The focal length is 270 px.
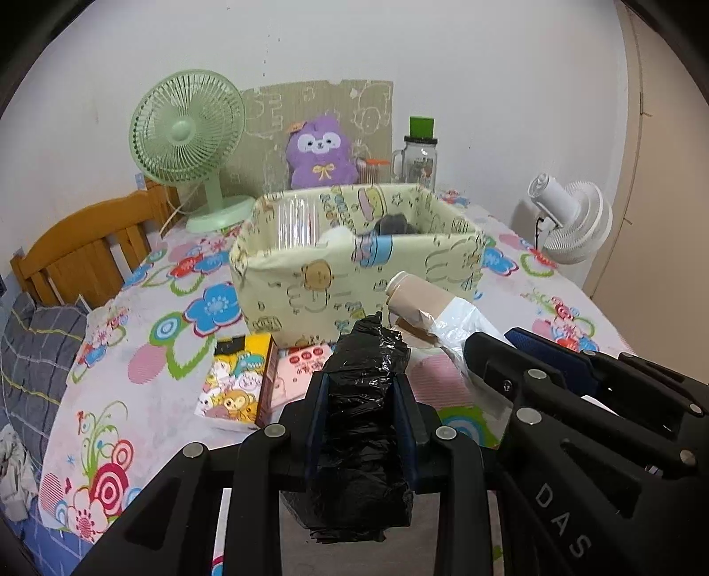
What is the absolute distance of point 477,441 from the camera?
6.47 inches

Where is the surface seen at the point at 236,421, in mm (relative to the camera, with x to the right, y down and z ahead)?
(-78, 72, 153)

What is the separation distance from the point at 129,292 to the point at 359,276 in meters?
0.380

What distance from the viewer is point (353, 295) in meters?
0.201

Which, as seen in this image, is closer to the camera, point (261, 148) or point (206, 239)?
point (206, 239)

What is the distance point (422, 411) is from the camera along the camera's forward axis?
0.086 m

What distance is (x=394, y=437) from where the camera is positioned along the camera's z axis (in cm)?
9.8

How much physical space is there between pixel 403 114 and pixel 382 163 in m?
0.185

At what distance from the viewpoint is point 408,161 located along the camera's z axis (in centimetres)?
51.0

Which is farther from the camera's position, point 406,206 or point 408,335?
point 406,206

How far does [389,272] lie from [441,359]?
0.091m

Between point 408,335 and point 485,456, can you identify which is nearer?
point 485,456

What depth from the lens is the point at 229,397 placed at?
16.5 cm

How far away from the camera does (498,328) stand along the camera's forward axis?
0.249 m

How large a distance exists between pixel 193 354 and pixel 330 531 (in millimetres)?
222

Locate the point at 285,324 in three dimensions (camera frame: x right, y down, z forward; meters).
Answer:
(-0.056, 0.012, 0.207)

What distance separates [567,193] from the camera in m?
0.552

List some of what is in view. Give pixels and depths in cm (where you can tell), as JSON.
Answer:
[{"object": "wooden chair", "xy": [89, 248]}, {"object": "white fan", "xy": [572, 222], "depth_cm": 57.1}, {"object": "pale yellow cartoon-print fabric box", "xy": [310, 284], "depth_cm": 18.7}, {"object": "green desk fan", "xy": [186, 138], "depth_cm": 30.8}, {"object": "purple plush toy", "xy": [321, 153], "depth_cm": 48.2}, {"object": "cartoon-print carton", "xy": [239, 381], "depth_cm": 17.1}]
